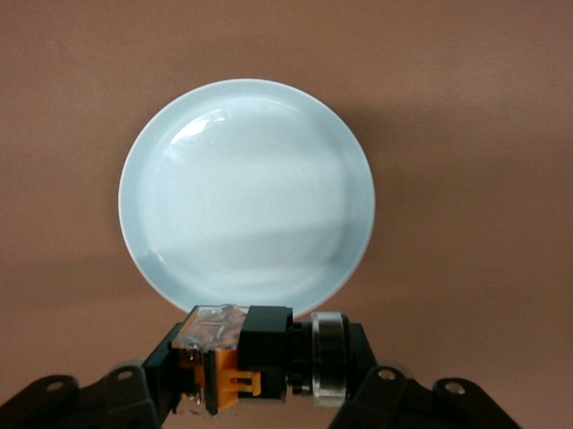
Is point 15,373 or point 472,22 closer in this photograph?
point 472,22

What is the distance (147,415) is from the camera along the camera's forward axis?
0.280 feet

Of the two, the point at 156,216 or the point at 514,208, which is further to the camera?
the point at 514,208

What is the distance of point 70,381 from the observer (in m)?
0.106

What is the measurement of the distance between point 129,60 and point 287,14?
0.372 feet

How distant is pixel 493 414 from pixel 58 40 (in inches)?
11.85

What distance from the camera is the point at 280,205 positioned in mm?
269

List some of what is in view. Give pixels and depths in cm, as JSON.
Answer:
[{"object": "orange switch", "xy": [235, 371], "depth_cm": 12.0}]

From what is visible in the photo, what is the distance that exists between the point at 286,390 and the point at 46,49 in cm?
25.9

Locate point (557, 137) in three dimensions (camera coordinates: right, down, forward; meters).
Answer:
(0.221, -0.067, 0.283)

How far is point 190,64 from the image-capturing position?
0.240 meters

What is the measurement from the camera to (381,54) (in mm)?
252

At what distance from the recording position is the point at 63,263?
0.267m

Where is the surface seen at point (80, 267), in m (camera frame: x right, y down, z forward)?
(-0.163, 0.039, 0.269)

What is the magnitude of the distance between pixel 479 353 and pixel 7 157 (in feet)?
1.410

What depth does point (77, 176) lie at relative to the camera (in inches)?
9.89

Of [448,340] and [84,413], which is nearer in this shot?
[84,413]

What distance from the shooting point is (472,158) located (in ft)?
0.920
